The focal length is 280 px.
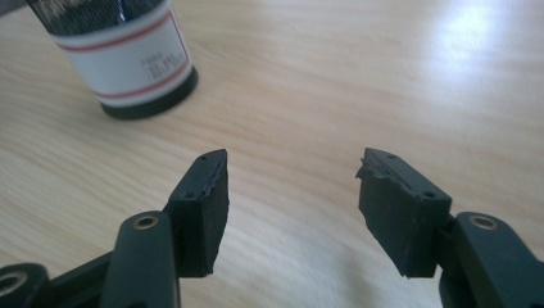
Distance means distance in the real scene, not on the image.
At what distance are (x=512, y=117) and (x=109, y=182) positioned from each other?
25.4cm

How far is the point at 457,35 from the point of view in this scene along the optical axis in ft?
0.782

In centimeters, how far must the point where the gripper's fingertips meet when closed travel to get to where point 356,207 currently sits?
5.1

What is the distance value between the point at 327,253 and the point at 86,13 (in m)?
0.189

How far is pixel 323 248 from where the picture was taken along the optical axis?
13.2 centimetres

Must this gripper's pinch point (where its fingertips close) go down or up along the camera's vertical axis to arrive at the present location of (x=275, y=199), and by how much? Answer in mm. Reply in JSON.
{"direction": "down", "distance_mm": 19}

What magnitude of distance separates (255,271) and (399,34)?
0.238 meters

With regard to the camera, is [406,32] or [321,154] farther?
[406,32]

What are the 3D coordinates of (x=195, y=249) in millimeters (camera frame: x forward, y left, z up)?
(71, 19, -25)

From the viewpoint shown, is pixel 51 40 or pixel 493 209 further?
pixel 51 40

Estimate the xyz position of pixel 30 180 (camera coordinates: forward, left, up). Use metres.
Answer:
(0.185, 0.162, -0.018)

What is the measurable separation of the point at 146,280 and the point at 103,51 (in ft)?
0.572

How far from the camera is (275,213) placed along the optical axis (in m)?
0.147

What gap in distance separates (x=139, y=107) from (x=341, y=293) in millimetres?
181

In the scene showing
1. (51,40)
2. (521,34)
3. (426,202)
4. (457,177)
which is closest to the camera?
(426,202)

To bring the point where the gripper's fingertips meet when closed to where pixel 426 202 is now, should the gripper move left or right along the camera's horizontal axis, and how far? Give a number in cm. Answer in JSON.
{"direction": "right", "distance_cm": 2.9}

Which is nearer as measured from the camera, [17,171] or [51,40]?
[17,171]

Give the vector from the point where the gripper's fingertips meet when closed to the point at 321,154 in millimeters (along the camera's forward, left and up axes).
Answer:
(57, -21, 6)

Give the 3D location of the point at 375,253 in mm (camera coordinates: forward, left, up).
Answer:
(128, -48, -46)

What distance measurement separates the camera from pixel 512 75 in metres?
0.196

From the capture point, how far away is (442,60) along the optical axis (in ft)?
0.711

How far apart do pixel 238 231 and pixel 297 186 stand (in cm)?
4.0

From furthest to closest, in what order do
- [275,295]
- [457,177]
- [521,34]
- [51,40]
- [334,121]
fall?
1. [51,40]
2. [521,34]
3. [334,121]
4. [457,177]
5. [275,295]

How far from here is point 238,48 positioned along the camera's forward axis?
271 mm

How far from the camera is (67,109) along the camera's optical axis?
0.236 m

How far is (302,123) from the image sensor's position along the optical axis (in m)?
0.189

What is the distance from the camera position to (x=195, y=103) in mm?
219
